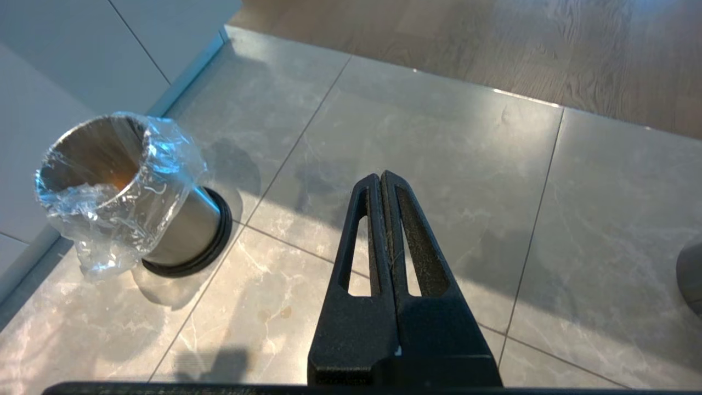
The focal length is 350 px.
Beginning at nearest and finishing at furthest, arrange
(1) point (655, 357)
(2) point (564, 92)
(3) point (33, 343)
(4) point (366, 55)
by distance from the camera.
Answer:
(1) point (655, 357) < (3) point (33, 343) < (2) point (564, 92) < (4) point (366, 55)

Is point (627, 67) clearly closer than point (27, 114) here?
No

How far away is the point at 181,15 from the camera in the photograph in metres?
0.81

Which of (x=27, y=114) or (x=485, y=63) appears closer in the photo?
(x=27, y=114)

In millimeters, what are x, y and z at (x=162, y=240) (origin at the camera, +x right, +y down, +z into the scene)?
(-348, 71, 641)

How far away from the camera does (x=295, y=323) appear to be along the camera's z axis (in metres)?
0.67

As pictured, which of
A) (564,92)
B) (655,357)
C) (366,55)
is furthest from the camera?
(366,55)

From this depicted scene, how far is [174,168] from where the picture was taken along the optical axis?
1.857ft

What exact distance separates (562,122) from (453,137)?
0.25 m

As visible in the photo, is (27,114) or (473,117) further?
(473,117)

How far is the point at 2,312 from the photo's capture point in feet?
2.40

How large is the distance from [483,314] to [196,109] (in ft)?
2.77

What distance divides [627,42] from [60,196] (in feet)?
4.20

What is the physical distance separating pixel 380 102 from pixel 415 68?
0.15m

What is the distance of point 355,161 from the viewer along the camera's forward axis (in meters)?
0.82

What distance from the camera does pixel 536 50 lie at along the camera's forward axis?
0.91 meters

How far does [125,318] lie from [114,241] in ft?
0.90

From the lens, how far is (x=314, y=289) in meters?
0.69

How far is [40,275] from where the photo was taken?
76.0 cm

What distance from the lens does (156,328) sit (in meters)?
0.69

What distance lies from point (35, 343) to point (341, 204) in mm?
680

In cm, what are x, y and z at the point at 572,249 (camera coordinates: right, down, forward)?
(42.3, 9.2, 67.3)

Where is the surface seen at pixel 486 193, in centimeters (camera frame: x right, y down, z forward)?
(28.1, -1.8, 74.4)
